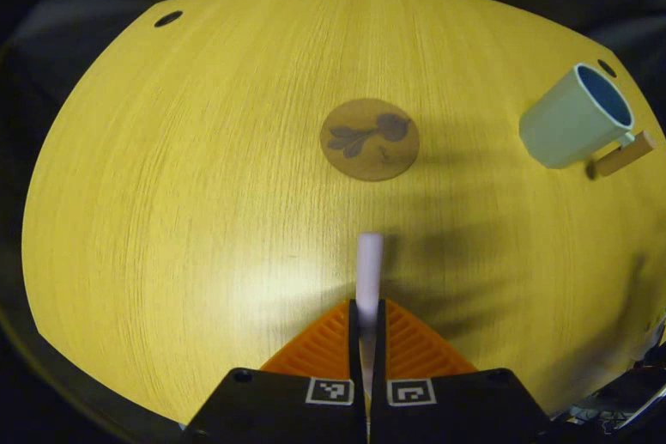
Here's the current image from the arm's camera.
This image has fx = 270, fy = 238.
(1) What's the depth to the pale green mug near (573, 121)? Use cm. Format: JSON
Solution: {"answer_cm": 16.4}
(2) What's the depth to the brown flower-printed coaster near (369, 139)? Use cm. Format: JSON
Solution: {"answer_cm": 20.5}
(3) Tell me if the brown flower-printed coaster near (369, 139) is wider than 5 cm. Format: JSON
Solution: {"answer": true}
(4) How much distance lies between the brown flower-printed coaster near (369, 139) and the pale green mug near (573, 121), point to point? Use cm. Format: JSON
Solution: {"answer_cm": 16.4}
